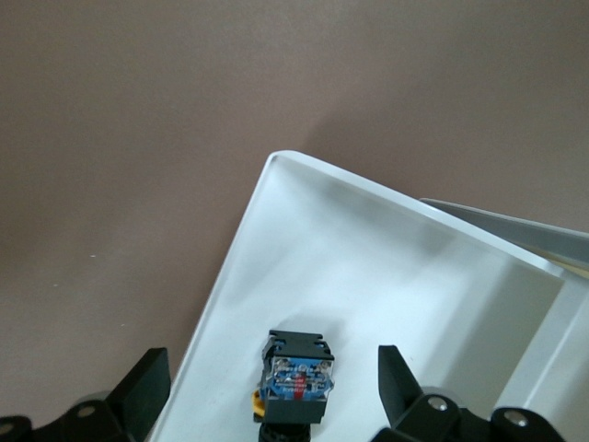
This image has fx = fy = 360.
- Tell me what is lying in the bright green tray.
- The tray is white, not green
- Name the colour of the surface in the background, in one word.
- Brown
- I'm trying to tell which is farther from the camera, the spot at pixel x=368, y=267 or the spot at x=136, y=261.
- Looks like the spot at x=136, y=261.
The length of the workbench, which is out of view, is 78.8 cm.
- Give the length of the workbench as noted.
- The workbench is 78.8 cm long.
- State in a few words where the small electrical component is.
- Inside the white tray
